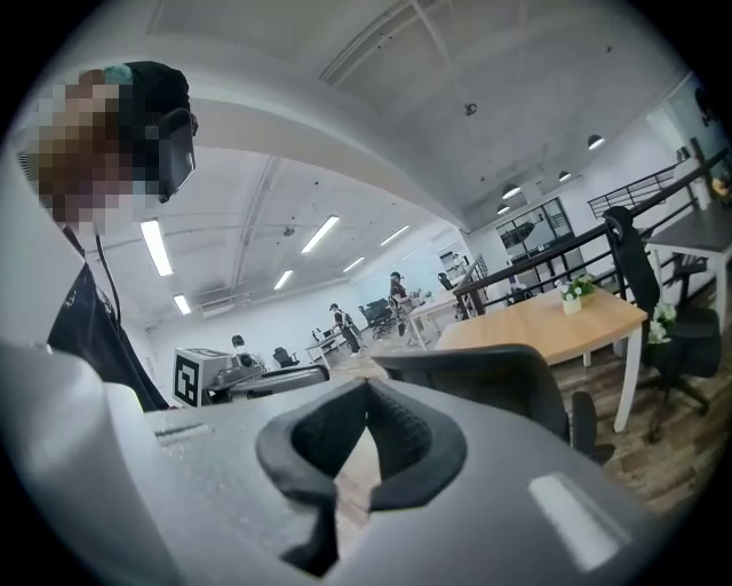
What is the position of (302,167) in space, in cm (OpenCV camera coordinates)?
(-105.5, -203.5, 232.5)

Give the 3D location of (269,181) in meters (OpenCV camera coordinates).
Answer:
(-1.433, -1.633, 2.049)

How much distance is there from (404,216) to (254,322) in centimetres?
636.8

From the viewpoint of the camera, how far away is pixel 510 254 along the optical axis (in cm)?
664.3

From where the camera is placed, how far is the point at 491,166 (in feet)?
12.586

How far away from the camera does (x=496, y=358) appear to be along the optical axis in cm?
15.8

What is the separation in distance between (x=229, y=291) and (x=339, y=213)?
4060 mm

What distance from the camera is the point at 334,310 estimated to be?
4966 millimetres

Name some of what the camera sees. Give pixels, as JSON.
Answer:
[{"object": "small flower pot", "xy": [572, 295]}]

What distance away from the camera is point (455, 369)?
18.9 centimetres

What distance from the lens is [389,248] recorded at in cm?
637.2

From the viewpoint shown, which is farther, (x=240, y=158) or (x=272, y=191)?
(x=272, y=191)

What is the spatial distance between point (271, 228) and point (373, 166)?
3192mm

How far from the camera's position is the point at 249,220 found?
2.529m

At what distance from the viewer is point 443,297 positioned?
303.7cm

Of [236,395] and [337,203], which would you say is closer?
[236,395]

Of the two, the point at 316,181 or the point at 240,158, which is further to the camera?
the point at 316,181

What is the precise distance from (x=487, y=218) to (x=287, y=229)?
7683 mm
